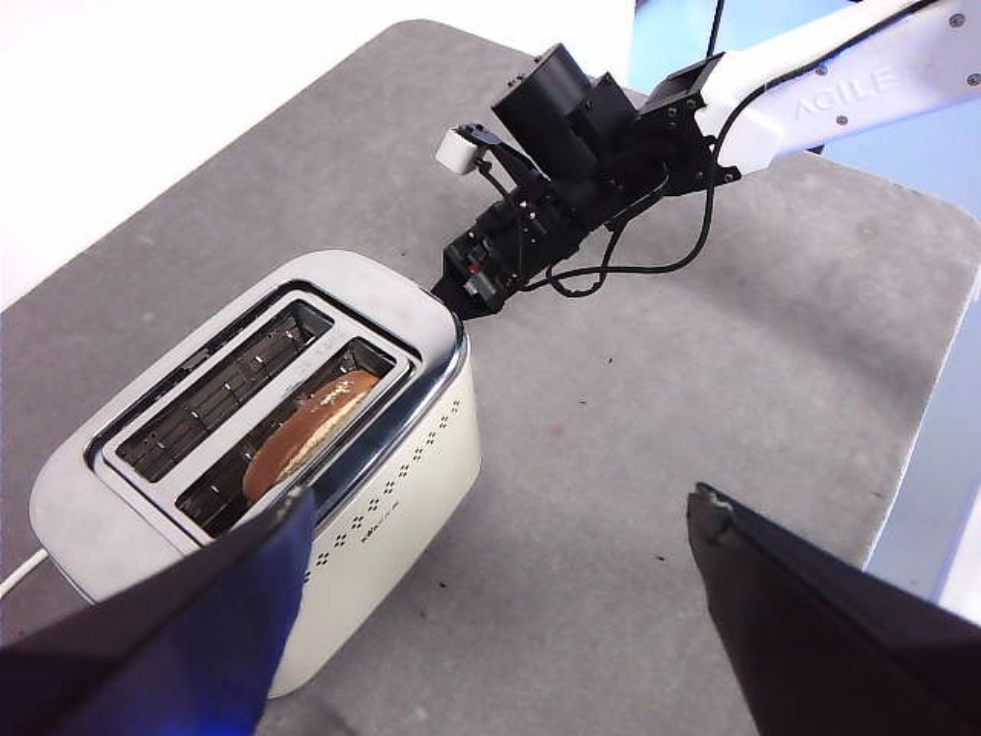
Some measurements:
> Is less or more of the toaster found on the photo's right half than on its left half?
less
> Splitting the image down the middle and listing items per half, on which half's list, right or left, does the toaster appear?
left
